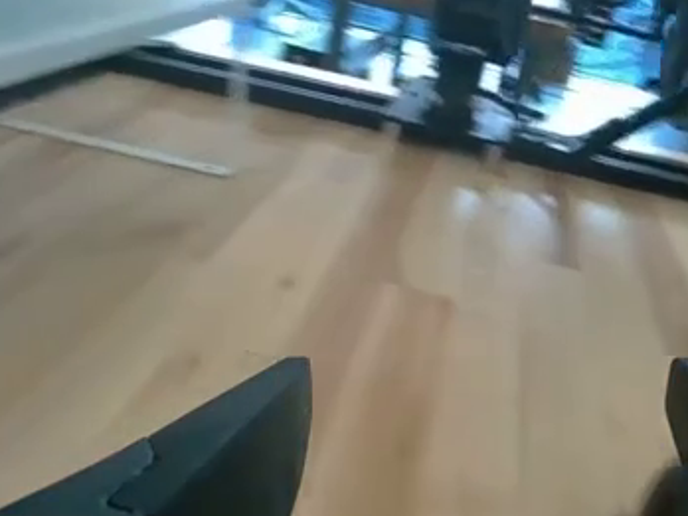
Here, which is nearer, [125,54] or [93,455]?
[93,455]

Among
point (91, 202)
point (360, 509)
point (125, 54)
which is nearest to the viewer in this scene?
point (360, 509)

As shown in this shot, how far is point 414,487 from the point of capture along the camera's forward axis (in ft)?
0.883

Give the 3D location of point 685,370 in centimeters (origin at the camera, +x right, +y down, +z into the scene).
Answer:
(5.4, 1.8, 9.4)

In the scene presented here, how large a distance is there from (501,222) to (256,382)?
44.6cm

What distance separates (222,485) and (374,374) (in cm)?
26.2

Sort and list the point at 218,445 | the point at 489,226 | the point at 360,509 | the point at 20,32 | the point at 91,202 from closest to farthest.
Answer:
the point at 218,445 < the point at 360,509 < the point at 20,32 < the point at 91,202 < the point at 489,226

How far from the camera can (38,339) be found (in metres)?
0.331

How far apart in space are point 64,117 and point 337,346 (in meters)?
0.373

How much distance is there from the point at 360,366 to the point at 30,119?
0.392m

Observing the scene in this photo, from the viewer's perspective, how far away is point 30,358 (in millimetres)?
318

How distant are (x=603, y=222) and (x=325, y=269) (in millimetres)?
280

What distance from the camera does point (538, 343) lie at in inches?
14.63

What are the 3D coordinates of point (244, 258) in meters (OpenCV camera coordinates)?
(-0.061, 0.000, 0.419)

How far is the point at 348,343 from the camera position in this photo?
0.353 m

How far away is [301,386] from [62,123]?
54.3 centimetres

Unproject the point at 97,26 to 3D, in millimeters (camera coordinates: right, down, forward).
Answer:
(-110, -106, 315)

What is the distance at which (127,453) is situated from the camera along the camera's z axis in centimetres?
7.3

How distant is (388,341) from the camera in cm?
35.8

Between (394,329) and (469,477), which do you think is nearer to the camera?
(469,477)

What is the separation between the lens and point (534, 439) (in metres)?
0.300

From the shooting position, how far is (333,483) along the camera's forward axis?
0.880ft
